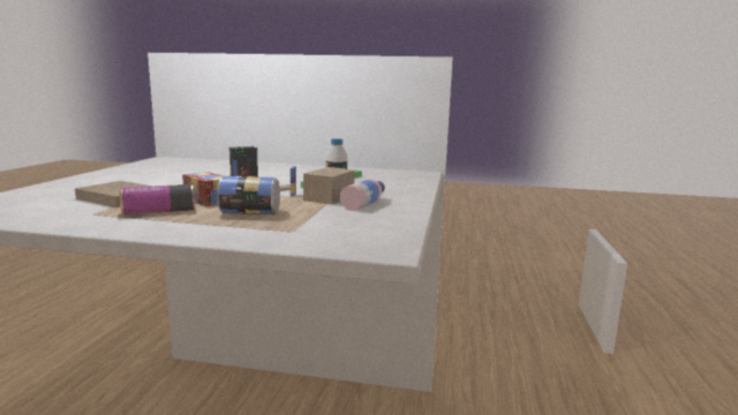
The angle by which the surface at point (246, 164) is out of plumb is 0 deg.
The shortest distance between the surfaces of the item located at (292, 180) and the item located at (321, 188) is 4 cm.
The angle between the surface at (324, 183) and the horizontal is 90 deg.
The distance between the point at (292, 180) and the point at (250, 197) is 20 cm.
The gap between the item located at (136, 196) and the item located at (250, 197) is 5 cm.
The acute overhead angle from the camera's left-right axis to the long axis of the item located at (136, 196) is 23 deg.
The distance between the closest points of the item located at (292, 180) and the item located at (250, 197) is 12 cm.
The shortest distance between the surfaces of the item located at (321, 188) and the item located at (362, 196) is 3 cm.
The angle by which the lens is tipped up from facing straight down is 76 deg.
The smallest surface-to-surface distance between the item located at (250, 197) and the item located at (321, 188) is 9 cm.
